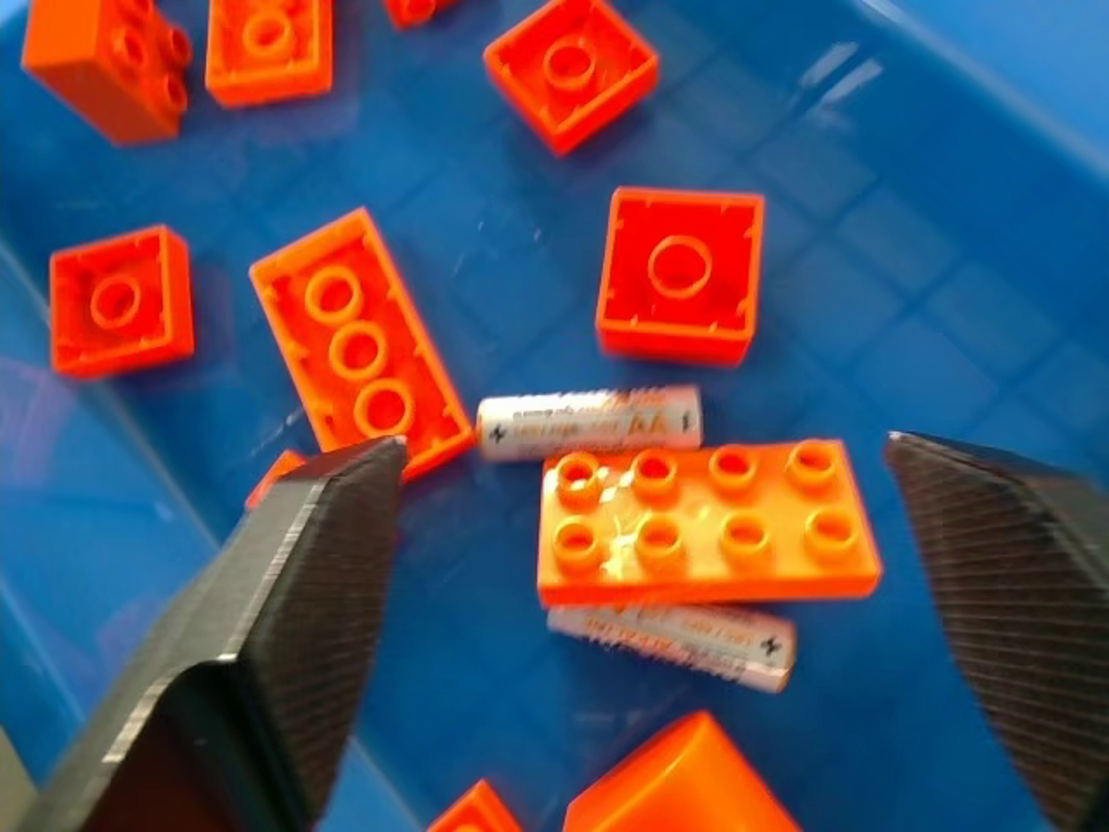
(1) Determine whether the orange brick at [709, 522] is narrower than 2 inches.
Solution: yes
(2) Actual length of the orange brick at [709, 522], please.
Solution: around 2.3 inches
